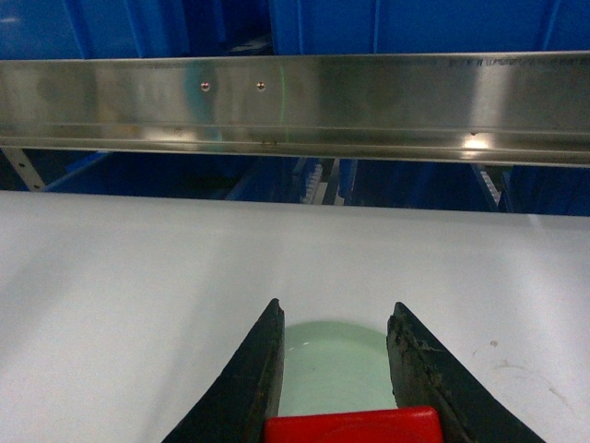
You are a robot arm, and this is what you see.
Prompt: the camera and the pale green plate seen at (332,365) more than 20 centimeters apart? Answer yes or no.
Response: yes

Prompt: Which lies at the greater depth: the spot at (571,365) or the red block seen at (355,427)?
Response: The spot at (571,365) sits farther back.

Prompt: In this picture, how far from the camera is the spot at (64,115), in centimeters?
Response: Somewhere near 41.3 centimeters.

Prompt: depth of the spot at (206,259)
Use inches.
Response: About 16.1 inches.

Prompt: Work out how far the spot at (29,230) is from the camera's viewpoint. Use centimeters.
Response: Somewhere near 47.1 centimeters.

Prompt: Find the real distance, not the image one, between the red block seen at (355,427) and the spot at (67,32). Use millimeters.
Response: 447 millimeters

